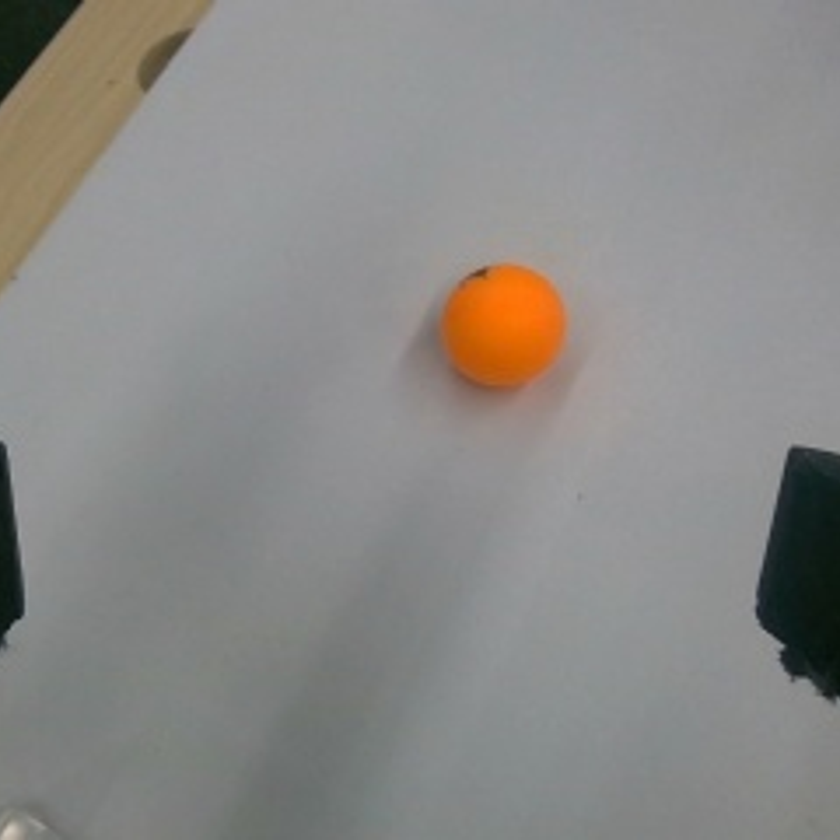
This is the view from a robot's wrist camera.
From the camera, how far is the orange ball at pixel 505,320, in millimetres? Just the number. 237
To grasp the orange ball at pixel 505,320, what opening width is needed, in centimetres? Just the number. 4.0
